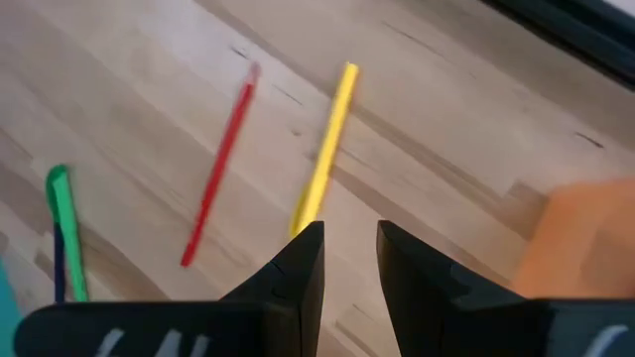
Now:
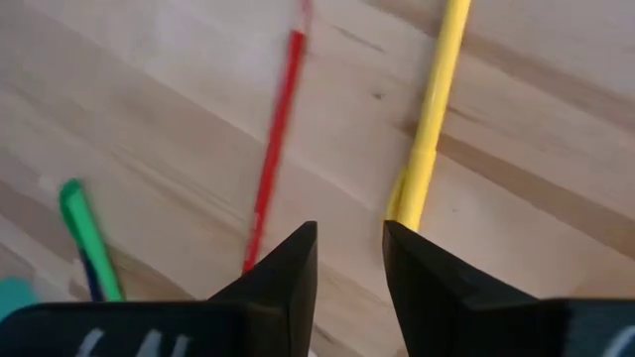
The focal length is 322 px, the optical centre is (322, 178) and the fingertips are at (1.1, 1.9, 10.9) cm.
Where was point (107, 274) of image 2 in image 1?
[73, 247]
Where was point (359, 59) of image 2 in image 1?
[287, 107]
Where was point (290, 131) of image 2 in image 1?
[235, 149]
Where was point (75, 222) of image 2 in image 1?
[57, 200]
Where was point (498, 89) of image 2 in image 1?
[369, 140]
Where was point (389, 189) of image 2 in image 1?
[297, 199]
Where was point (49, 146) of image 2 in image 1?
[48, 136]
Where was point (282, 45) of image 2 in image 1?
[236, 89]
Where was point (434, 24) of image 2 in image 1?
[334, 92]
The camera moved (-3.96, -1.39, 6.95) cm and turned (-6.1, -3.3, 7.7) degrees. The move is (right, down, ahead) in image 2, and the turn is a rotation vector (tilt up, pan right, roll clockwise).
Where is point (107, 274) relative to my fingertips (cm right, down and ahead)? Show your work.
Match in image 1: (73, 247)
Lens distortion: small
Without the rotation = (73, 247) rotated by (6.1, 3.3, -7.7) degrees = (115, 239)
Parallax in y = 239 - 274 = -35 px
Pixels from centre = 239 - 178 = 61 px
Depth = (focal length * move down - pixels from centre * move ahead) / parallax = (322 * (-1.39) - 61 * 6.95) / (-35) = (-447.58 - 423.95) / (-35) = -871.53 / (-35) = 24.9 cm
Right of the camera ~ -16.8 cm
Down from the camera ~ 7.5 cm
Offset = (right, down, depth) - fingertips = (-16.8, 7.5, 24.9) - (1.1, 1.9, 10.9) = (-17.9, 5.6, 14.0) cm
If I closed now, would that point be between the fingertips? no
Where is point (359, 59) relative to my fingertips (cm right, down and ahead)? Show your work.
Match in image 1: (287, 107)
Lens distortion: small
Without the rotation = (287, 107) rotated by (6.1, 3.3, -7.7) degrees = (293, 75)
Parallax in x = 293 - 359 = -66 px
Pixels from centre = 293 - 322 = -29 px
Depth = (focal length * move right - pixels from centre * move ahead) / parallax = (322 * (-3.96) - (-29) * 6.95) / (-66) = (-1275.12 - (-201.55)) / (-66) = -1073.57 / (-66) = 16.3 cm
Right of the camera = (x - centre x) * depth / focal length = (359 - 322) * 16.3 / 322 = 1.9 cm
Down from the camera = (y - centre y) * depth / focal length = (59 - 178) * 16.3 / 322 = -6.0 cm
Offset = (right, down, depth) - fingertips = (1.9, -6.0, 16.3) - (1.1, 1.9, 10.9) = (0.8, -7.9, 5.4) cm
If I closed now, would that point be between the fingertips? no
